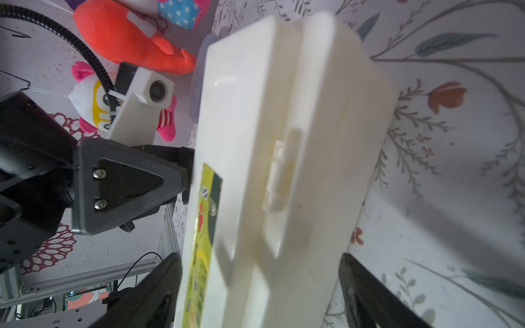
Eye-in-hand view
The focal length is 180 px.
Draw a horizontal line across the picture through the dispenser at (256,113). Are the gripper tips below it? yes
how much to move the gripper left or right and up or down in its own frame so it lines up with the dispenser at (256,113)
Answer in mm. 2 to the left; 70 up
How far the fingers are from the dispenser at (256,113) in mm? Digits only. 71
